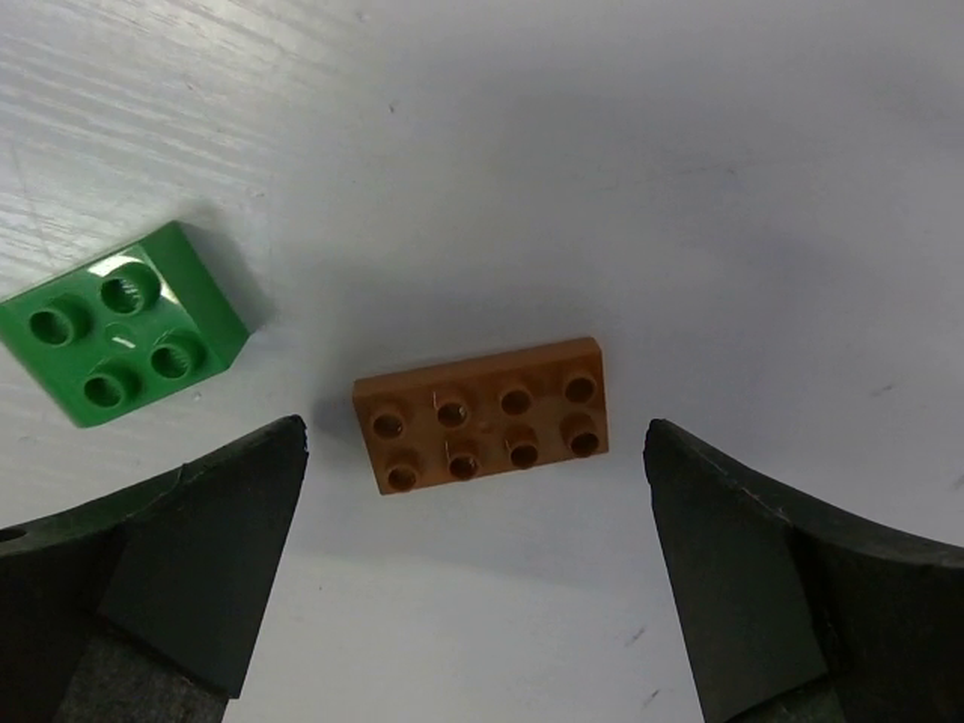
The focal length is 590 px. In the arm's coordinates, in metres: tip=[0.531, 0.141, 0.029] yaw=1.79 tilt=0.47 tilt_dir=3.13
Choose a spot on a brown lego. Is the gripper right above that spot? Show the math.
Brown lego: pixel (482, 414)
Going straight down, the gripper lands at: (472, 428)
Offset right in the image ~ 0.003 m
Offset up in the image ~ 0.003 m
Image right, in the arm's axes = (cos(yaw), sin(yaw)) = (cos(1.79), sin(1.79)) = (-0.217, 0.976)
Image up, in the arm's axes = (-sin(yaw), cos(yaw)) = (-0.976, -0.217)
Move = offset right * image right + offset up * image up = 0.003 * (-0.217, 0.976) + 0.003 * (-0.976, -0.217) = (-0.004, 0.002) m
Target = tip + move = (0.531, 0.141) + (-0.004, 0.002) = (0.527, 0.143) m
Length of the move = sqrt((-0.004)**2 + 0.002**2) = 0.004 m
Lined up (within 0.02 m)? 0.004 < 0.02, so yes
